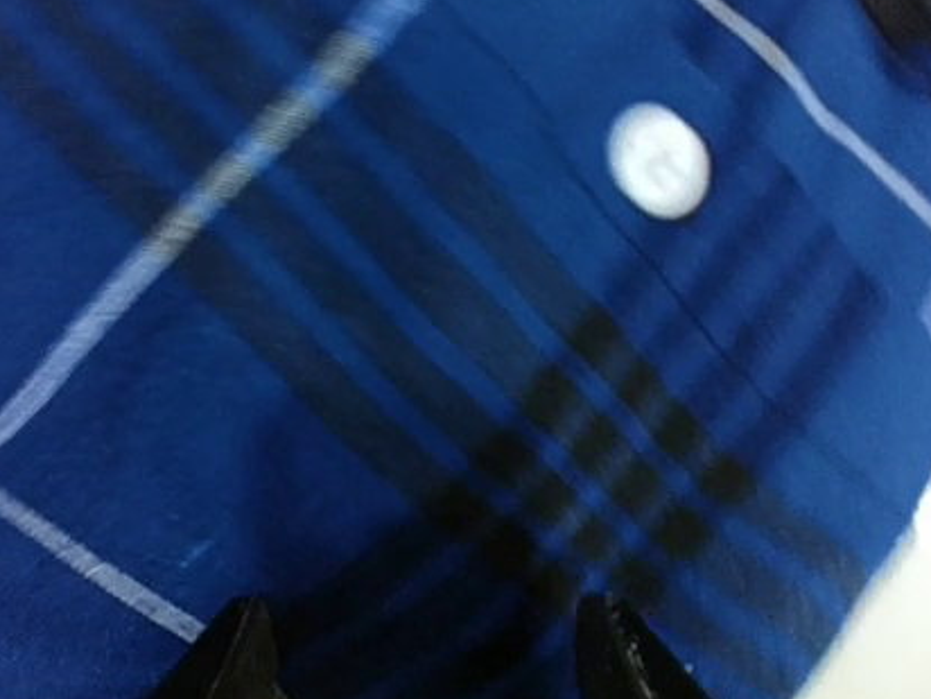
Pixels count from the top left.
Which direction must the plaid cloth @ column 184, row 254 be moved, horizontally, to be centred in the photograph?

right

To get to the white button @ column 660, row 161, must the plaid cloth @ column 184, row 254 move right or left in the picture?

right

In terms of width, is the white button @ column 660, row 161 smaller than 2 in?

yes

